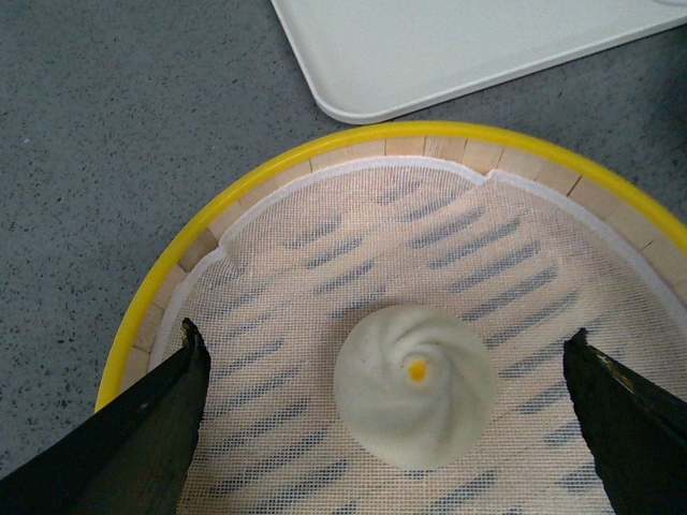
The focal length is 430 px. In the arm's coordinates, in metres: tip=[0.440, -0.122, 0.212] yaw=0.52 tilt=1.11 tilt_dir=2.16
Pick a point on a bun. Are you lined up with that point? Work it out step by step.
Bun: at (415, 384)
Spot straight below the gripper: (385, 403)
Offset right in the picture ≈ 0.010 m
Offset up in the picture ≈ 0.005 m
Picture right, in the arm's axes = (cos(yaw), sin(yaw)) = (cos(0.52), sin(0.52)) = (0.868, 0.497)
Picture up, in the arm's axes = (-sin(yaw), cos(yaw)) = (-0.497, 0.868)
Move = offset right × picture right + offset up × picture up = 0.010 × (0.868, 0.497) + 0.005 × (-0.497, 0.868) = (0.006, 0.009) m
Goal = tip + move = (0.440, -0.122) + (0.006, 0.009) = (0.446, -0.113) m
Length of the move = √(0.006² + 0.009²) = 0.011 m
Lined up (within 0.02 m)? 0.011 < 0.02, so yes
